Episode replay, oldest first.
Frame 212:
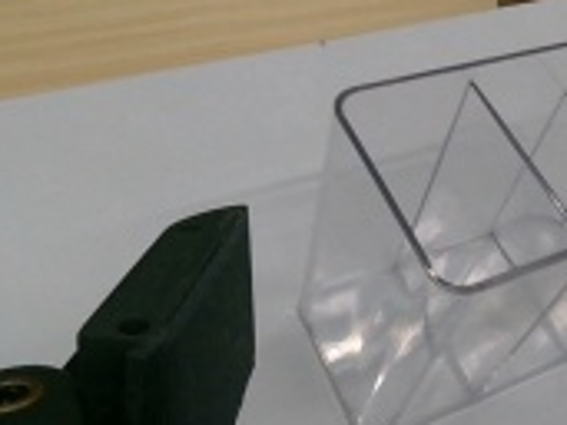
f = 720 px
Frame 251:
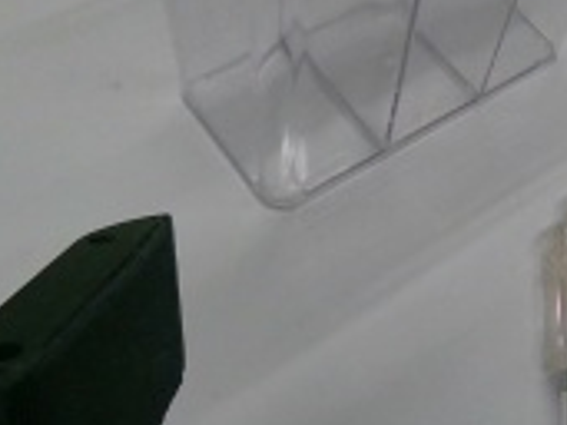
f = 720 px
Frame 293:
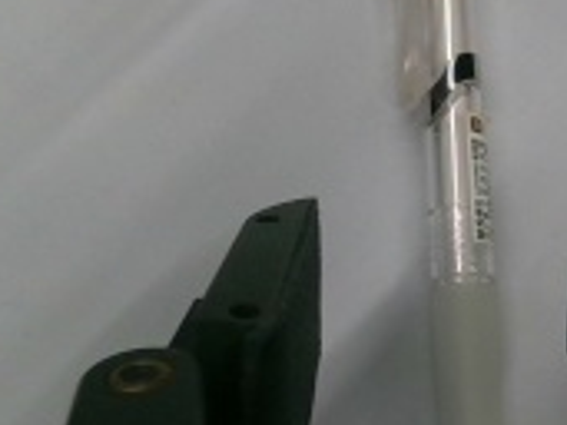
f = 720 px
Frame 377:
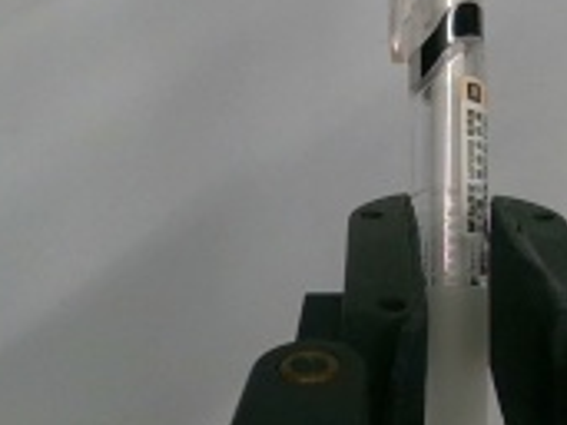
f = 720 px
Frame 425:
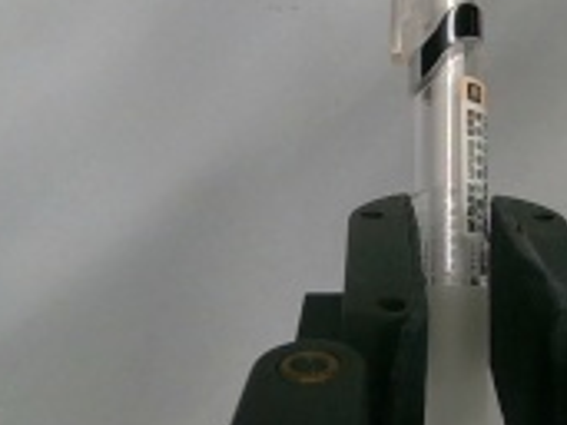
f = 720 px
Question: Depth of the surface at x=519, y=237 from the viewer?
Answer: around 90 millimeters

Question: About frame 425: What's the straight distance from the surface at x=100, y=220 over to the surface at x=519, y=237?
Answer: around 101 millimeters

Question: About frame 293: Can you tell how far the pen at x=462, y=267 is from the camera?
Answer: around 126 millimeters

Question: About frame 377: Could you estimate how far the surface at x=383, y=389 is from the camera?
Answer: around 78 millimeters

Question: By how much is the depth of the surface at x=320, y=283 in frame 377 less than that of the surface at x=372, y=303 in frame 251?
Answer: 40 millimeters

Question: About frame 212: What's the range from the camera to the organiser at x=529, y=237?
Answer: around 272 millimeters

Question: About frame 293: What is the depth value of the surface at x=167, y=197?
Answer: around 140 millimeters

